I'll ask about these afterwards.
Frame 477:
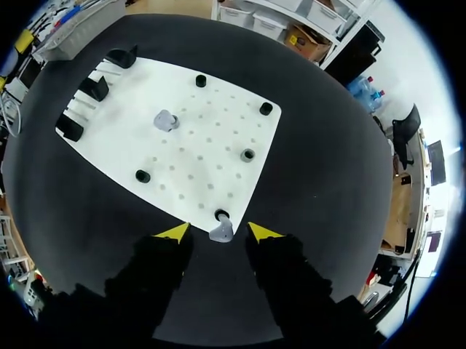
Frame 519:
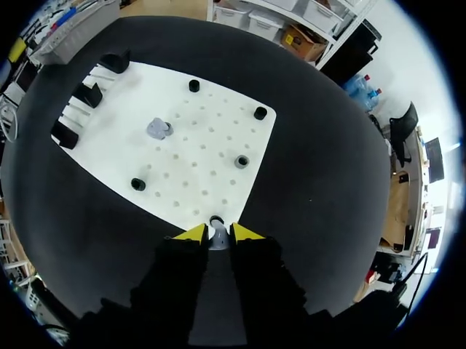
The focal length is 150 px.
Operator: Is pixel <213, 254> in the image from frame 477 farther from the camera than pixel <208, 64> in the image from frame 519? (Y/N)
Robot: N
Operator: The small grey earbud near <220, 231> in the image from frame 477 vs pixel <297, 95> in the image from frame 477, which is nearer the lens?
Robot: the small grey earbud near <220, 231> in the image from frame 477
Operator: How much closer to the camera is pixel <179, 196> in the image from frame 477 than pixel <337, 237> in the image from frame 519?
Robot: 2.5cm
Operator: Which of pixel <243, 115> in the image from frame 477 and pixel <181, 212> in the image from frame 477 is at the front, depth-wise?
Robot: pixel <181, 212> in the image from frame 477
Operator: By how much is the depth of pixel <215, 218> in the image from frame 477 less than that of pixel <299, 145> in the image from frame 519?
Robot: 3.9cm
